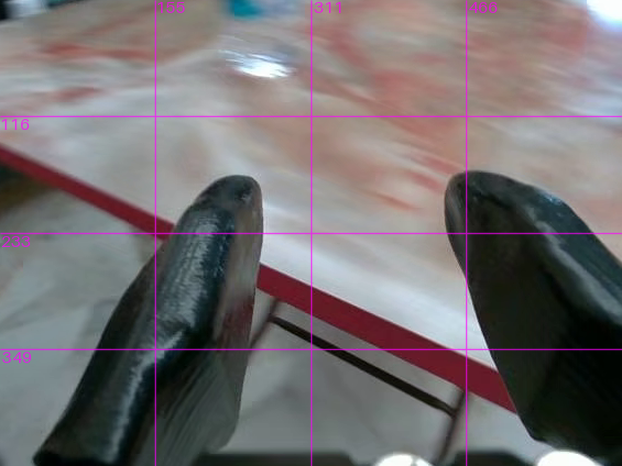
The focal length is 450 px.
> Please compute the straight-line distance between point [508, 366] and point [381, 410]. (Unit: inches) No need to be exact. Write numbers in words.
Thirty-four inches
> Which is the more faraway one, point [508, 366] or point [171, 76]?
Point [171, 76]
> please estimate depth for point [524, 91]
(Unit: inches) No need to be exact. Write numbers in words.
Twelve inches
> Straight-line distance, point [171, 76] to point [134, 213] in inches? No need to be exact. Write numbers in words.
Seven inches
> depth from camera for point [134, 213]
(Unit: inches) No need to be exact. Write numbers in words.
Nine inches
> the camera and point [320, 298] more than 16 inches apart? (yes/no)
No
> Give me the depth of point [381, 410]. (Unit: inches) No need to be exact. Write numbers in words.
Thirty-four inches
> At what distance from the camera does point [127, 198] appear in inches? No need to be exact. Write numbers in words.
Nine inches
